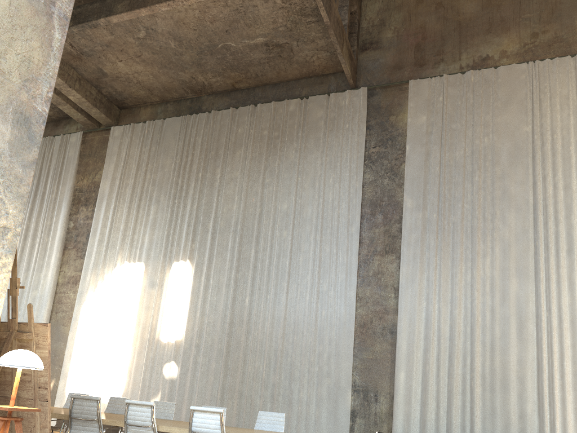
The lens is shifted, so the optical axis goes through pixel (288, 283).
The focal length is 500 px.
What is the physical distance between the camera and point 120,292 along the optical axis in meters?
12.9

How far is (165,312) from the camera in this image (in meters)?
12.2

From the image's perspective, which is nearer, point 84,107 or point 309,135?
point 309,135

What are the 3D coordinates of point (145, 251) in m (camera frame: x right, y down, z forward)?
(-3.74, -0.85, 12.95)

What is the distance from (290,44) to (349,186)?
12.0 ft

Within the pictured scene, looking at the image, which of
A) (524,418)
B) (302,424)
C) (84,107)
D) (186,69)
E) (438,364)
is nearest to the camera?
(524,418)

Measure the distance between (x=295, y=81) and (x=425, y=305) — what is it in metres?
6.86

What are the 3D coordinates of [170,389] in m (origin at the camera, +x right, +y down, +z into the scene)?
(-2.76, 2.48, 11.59)

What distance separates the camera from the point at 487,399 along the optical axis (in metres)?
9.17

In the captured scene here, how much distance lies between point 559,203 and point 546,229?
560 millimetres

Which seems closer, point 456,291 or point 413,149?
point 456,291

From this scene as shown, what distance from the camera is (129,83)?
44.8 ft

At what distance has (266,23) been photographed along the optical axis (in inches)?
436

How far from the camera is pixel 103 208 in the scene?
1390cm

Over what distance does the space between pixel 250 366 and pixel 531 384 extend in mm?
5629

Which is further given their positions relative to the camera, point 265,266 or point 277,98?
point 277,98

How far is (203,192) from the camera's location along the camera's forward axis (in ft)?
42.2

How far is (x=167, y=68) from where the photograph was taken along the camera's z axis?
508 inches

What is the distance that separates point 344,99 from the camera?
472 inches

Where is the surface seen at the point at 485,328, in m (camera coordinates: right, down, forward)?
(3.77, 0.86, 9.48)

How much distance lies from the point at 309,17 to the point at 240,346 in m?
7.41

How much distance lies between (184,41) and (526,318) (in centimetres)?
983

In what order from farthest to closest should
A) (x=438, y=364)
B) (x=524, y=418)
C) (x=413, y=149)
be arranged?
(x=413, y=149) > (x=438, y=364) > (x=524, y=418)
